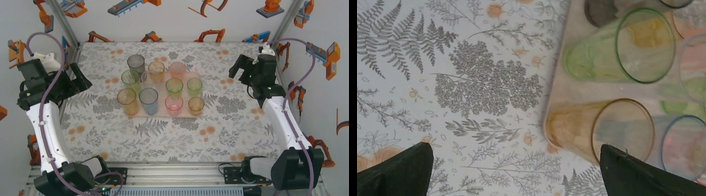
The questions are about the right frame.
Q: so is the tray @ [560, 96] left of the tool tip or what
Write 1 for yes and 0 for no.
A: 0
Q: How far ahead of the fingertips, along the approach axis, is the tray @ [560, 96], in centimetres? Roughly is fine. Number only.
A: 21
